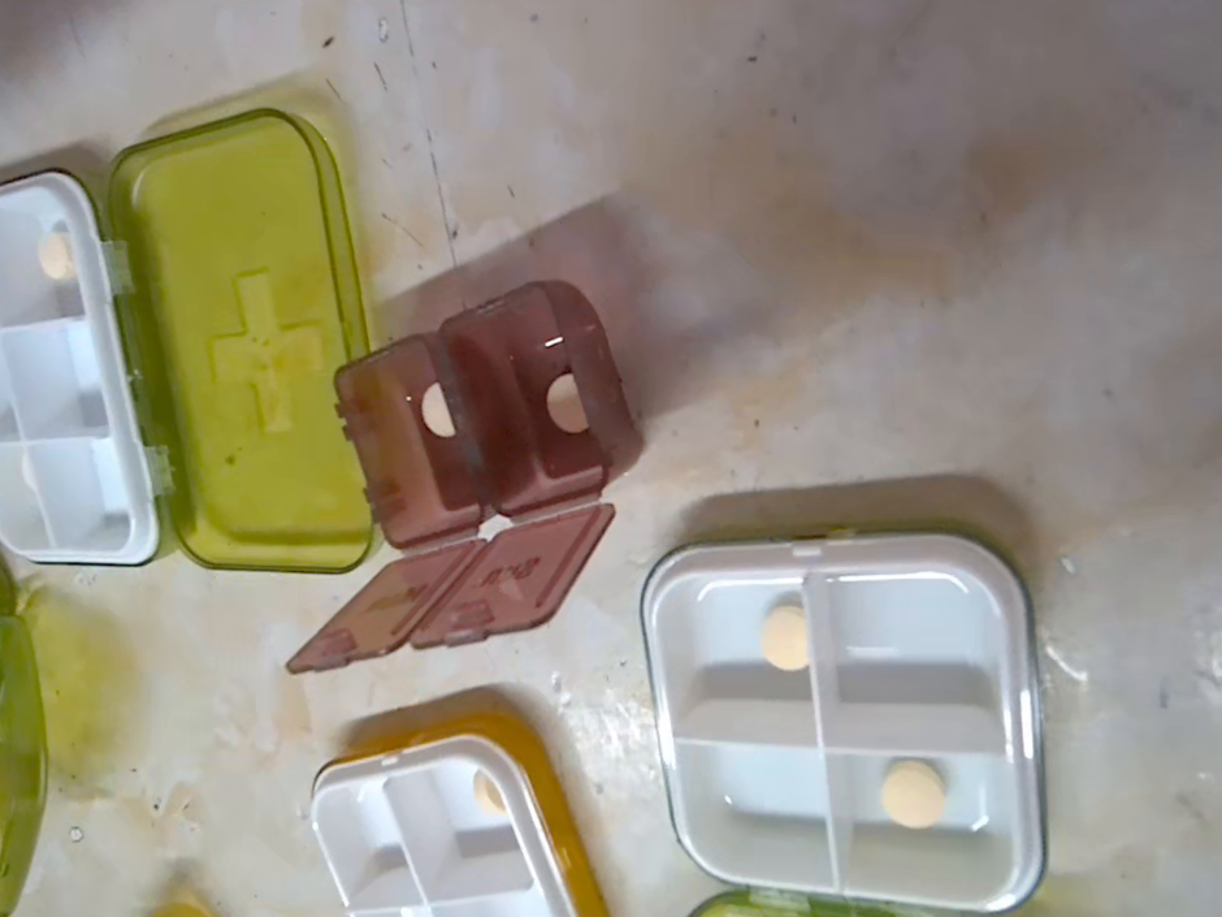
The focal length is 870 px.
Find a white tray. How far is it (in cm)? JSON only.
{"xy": [914, 683], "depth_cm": 16.2}
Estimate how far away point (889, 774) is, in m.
0.16
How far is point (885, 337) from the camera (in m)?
0.16
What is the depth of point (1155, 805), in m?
0.16
